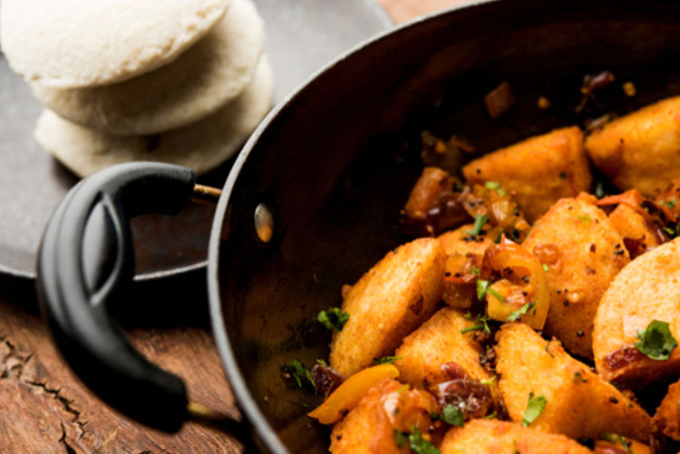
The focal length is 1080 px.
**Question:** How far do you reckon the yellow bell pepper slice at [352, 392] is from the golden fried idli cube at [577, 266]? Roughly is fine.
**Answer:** 0.07 metres.

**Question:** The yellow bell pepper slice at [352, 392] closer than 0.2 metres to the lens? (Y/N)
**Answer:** N.

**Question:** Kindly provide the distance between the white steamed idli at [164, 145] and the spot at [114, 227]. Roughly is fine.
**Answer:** 0.17 metres.

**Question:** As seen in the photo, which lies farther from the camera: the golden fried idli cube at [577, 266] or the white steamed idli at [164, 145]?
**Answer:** The white steamed idli.

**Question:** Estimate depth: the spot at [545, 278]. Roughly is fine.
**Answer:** 0.31 metres.

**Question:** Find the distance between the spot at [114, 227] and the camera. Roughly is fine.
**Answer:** 0.26 metres.

